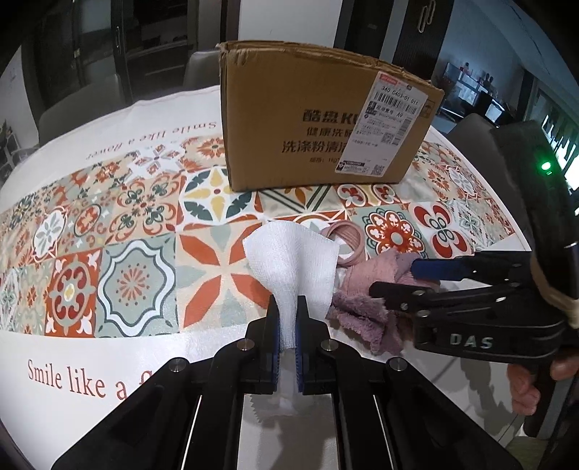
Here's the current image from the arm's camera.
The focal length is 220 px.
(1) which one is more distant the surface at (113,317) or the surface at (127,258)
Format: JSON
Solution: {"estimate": "surface at (127,258)"}
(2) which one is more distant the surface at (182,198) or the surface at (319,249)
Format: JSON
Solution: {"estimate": "surface at (182,198)"}
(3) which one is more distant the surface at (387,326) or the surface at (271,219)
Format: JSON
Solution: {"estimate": "surface at (271,219)"}
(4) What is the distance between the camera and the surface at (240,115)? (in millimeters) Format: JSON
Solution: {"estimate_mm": 157}
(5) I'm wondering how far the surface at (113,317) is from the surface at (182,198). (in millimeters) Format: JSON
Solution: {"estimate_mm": 146}
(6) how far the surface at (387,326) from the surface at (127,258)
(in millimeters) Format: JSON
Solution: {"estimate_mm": 238}
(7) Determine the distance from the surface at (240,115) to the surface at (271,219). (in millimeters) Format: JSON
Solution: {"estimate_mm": 104}
